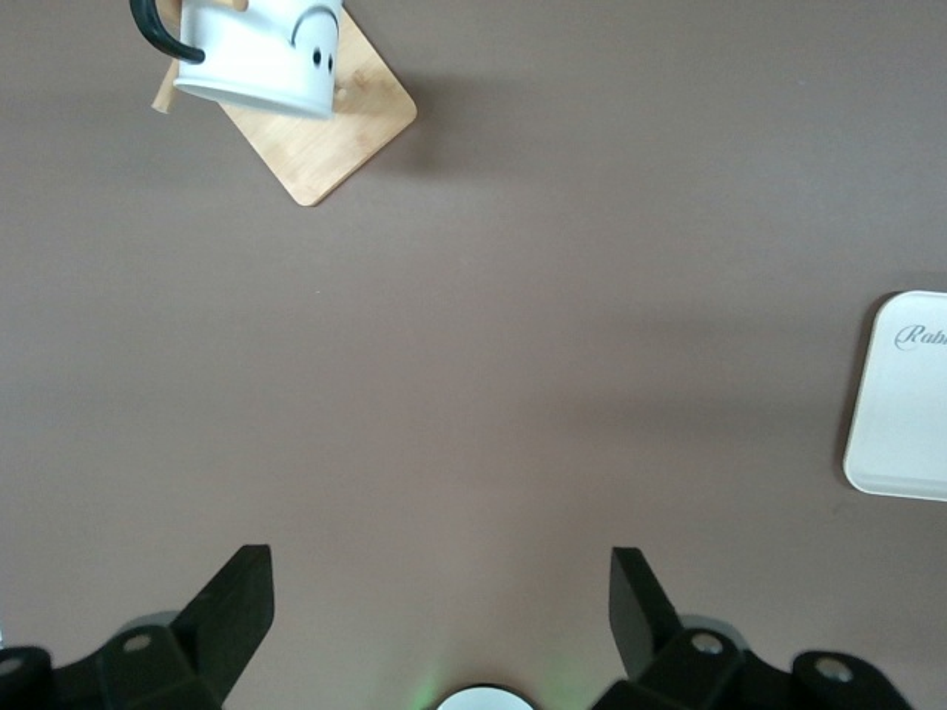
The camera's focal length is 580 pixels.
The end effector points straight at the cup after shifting 11 cm left and 22 cm up.
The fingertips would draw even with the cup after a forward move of 18 cm.
